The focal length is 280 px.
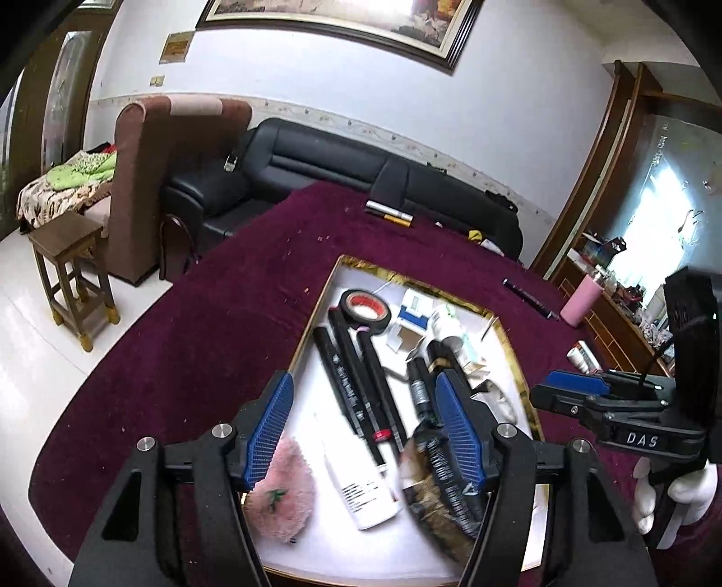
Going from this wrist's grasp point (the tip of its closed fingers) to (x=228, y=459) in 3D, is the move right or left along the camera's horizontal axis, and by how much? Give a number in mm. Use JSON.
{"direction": "left", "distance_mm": 37}

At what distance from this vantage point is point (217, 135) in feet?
3.71

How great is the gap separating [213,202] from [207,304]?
1.04 meters

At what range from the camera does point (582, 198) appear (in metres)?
1.28

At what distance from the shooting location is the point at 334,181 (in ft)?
4.61

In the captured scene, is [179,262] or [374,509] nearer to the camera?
[374,509]

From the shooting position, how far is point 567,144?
51.60 inches

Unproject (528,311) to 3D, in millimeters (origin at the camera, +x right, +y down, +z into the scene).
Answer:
(365, 12, 530)

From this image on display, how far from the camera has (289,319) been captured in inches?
10.32

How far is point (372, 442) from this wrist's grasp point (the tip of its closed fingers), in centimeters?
7.7

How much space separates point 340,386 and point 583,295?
0.69m

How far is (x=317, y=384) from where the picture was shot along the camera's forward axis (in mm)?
216

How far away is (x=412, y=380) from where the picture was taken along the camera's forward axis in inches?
9.61

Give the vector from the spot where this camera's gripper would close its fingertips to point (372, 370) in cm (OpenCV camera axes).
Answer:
(1.0, 2.0, 10.4)

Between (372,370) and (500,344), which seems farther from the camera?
(500,344)

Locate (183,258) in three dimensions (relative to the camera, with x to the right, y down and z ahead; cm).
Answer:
(-85.0, -22.5, 111.3)

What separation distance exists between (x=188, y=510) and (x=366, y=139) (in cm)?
182.3

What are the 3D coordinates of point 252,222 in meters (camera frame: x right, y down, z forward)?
(-0.169, -0.129, 0.391)

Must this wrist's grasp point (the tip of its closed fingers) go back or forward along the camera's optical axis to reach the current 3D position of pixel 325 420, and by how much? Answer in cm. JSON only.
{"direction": "forward", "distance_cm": 6.0}

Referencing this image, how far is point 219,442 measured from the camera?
0.07 m

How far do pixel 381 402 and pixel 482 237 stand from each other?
1.56m

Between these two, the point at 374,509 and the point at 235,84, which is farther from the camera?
the point at 235,84

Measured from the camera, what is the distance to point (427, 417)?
0.697 ft

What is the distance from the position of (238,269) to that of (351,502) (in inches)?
10.23

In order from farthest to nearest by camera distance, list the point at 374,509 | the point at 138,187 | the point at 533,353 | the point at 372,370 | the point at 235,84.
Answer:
1. the point at 235,84
2. the point at 138,187
3. the point at 533,353
4. the point at 372,370
5. the point at 374,509

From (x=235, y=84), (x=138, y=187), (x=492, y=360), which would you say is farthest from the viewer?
(x=235, y=84)

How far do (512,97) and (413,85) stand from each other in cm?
66.7
